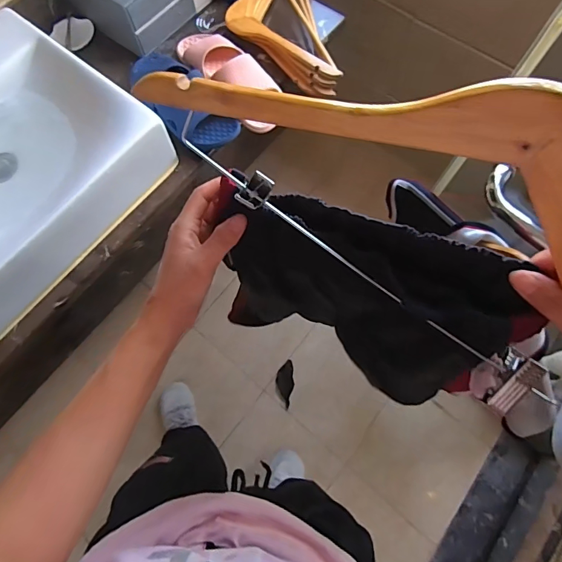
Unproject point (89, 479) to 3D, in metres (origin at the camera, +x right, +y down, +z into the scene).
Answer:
(-0.144, 0.144, 0.336)

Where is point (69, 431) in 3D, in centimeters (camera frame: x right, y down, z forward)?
(-15.7, 10.7, 32.7)

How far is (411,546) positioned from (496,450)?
0.351 m

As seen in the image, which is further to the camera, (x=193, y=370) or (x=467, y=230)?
(x=193, y=370)

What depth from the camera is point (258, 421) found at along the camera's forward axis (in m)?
1.305

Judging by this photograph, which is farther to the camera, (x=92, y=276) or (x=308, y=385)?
(x=308, y=385)

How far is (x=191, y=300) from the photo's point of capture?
34.4 cm

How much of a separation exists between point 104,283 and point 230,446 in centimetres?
70.8

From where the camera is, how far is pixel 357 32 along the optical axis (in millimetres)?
1133

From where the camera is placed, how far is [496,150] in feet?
0.698

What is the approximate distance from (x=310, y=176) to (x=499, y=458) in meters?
1.072

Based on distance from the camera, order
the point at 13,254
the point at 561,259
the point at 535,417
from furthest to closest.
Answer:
the point at 535,417, the point at 13,254, the point at 561,259

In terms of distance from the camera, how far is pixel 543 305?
0.263 meters

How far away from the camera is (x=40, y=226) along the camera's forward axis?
24.49 inches

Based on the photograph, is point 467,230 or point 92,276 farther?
point 92,276

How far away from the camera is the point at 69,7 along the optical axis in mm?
861

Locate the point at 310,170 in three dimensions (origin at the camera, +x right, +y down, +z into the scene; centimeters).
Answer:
(11.0, -43.9, 162.0)

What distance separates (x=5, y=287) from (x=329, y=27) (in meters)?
0.806

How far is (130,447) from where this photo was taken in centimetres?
120.1

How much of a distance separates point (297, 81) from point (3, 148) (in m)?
0.573

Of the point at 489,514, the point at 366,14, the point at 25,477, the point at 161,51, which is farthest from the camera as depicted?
the point at 489,514

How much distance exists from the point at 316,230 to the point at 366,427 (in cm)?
110.4

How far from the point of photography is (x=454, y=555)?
1232 millimetres
